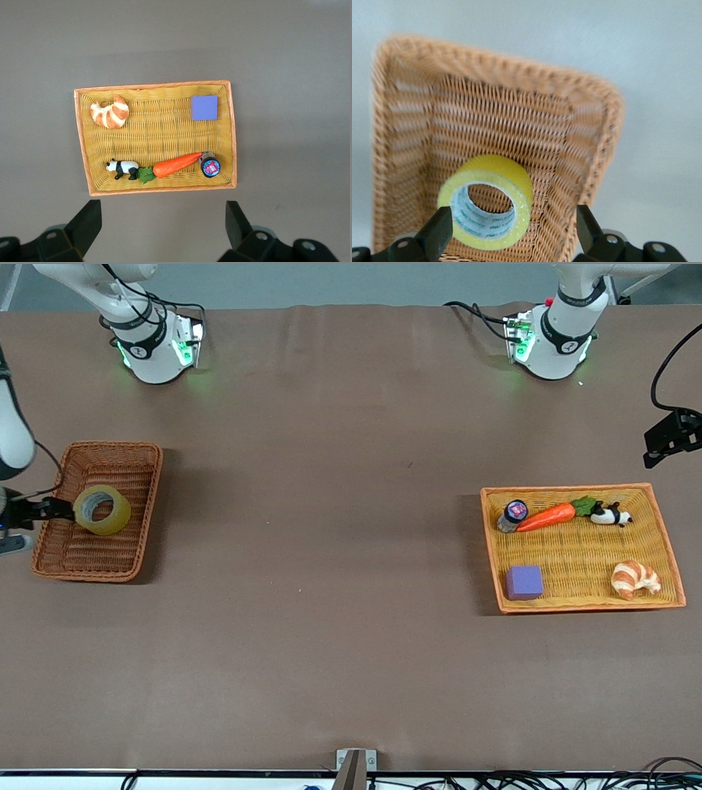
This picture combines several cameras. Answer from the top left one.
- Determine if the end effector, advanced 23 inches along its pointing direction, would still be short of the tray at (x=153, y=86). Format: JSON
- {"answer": false}
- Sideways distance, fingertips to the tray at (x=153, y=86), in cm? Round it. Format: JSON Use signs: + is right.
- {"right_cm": -5}
